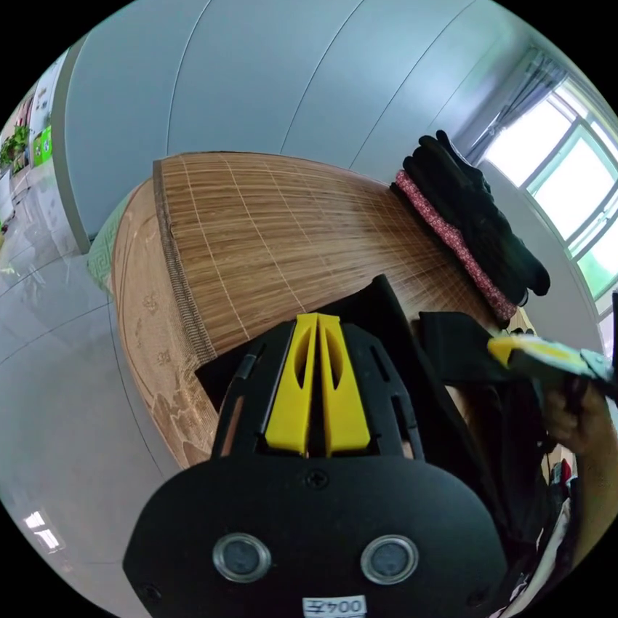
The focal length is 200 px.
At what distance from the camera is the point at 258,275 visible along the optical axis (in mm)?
209

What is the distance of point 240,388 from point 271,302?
0.13 m

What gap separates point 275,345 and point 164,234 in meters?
0.19

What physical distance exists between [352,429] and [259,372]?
43 millimetres

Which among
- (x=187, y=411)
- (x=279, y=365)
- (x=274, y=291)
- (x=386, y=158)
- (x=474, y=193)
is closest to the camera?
(x=279, y=365)

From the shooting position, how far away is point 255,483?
0.137 ft

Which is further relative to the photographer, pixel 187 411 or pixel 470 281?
pixel 470 281

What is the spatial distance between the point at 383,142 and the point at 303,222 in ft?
4.53

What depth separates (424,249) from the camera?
18.16 inches

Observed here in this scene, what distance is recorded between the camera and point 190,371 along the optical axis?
0.14 metres

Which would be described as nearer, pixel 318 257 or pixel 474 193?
pixel 318 257

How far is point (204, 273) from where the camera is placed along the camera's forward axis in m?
0.18

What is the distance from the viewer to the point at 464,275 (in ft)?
1.62

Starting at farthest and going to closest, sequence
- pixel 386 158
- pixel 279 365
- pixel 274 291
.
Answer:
pixel 386 158, pixel 274 291, pixel 279 365

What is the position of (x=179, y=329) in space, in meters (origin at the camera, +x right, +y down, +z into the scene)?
(-0.110, 0.016, 0.154)

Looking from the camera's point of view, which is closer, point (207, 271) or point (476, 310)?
point (207, 271)

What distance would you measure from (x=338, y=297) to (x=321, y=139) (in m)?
1.15

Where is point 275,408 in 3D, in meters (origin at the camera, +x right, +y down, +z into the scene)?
(-0.012, 0.036, 0.068)

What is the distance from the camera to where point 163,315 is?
161 millimetres

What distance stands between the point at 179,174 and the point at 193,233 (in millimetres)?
117

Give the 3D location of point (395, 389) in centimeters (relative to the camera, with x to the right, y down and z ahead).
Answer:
(3.4, 3.2, 7.3)

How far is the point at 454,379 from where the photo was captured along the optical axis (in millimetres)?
242

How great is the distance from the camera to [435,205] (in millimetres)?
489
